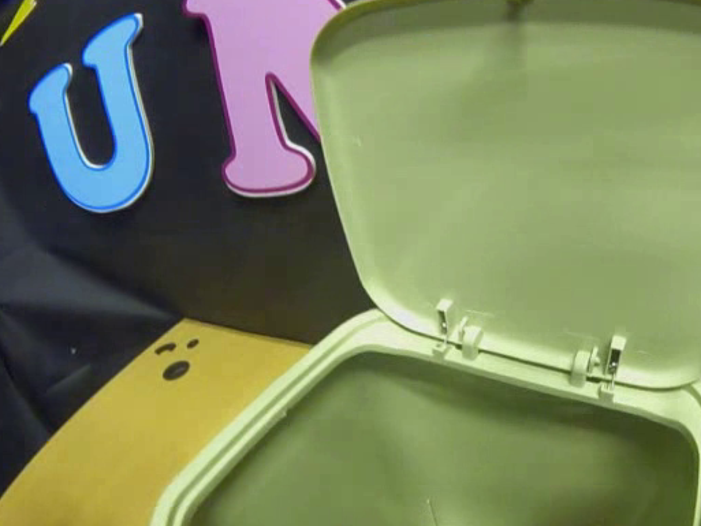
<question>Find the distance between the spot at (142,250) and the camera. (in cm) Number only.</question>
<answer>65.9</answer>
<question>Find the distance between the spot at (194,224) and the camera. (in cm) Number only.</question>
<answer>54.5</answer>
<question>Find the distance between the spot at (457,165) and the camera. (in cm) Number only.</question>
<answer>17.3</answer>
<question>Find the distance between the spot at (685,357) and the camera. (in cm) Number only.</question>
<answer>13.8</answer>
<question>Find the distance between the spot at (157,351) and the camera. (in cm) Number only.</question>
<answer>79.1</answer>
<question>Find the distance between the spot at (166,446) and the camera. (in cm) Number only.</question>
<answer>53.7</answer>
